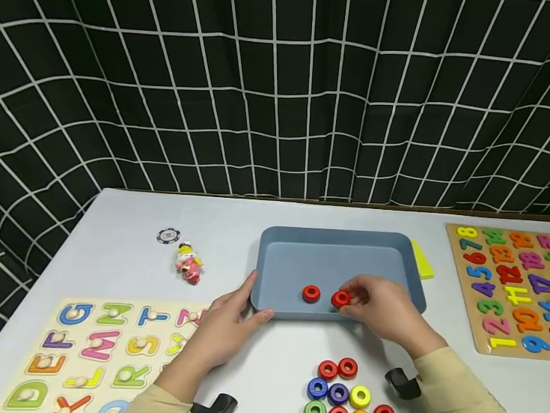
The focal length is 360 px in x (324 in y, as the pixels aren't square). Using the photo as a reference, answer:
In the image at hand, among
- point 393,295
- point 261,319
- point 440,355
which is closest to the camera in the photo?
point 440,355

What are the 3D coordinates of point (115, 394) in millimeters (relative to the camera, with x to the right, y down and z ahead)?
(-197, 260, 463)

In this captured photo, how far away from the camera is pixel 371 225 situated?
684mm

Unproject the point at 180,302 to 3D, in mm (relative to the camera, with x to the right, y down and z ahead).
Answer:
(-142, 164, 562)

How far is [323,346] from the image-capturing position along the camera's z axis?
0.505m

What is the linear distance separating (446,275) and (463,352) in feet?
0.492

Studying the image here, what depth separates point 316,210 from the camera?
737 millimetres

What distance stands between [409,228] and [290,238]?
240 millimetres

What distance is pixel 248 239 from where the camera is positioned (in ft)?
2.211

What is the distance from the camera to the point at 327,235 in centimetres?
66.3

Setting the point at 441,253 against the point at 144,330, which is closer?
the point at 144,330

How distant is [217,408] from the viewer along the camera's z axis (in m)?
0.421

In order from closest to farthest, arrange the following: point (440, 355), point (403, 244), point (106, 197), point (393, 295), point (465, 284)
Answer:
point (440, 355)
point (393, 295)
point (465, 284)
point (403, 244)
point (106, 197)

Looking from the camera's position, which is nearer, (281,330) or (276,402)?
(276,402)

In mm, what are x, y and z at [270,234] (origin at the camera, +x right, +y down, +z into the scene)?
(-7, 58, 658)

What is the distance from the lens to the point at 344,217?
708mm

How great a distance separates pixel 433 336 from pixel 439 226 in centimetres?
34.8

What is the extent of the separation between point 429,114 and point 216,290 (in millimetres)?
474

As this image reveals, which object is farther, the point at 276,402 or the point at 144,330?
the point at 144,330

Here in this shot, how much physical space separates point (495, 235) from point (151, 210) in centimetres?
67.7

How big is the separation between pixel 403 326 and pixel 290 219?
14.30 inches

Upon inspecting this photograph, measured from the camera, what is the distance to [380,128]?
1.944 ft

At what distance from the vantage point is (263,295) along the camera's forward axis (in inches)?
22.61
